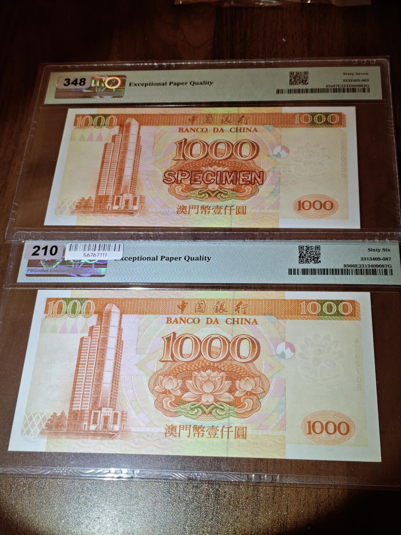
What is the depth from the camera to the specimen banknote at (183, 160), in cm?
41.7
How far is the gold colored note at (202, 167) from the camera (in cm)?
41.7
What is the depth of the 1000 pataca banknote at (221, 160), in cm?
41.7
